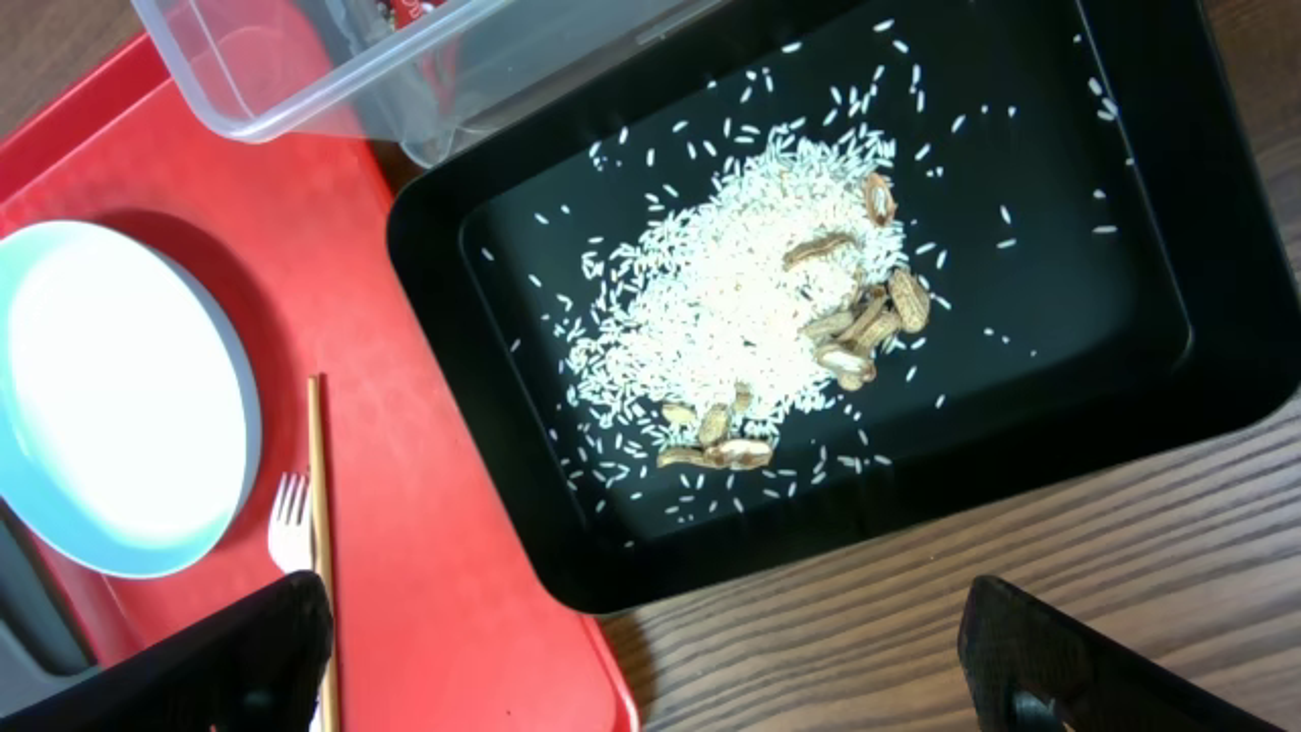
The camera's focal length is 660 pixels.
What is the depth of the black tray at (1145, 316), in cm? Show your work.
Real size ≈ 27.2 cm
Edge pixels: (446, 376), (1243, 138)
Apparent size = sqrt((1243 - 446)^2 + (376 - 138)^2) = 832 px
Distance from the camera = focal length * real size / apparent size = 660 * 27.2 / 832 = 21.6 cm
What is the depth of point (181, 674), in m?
0.07
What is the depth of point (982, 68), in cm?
23.1
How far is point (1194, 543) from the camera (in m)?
0.25
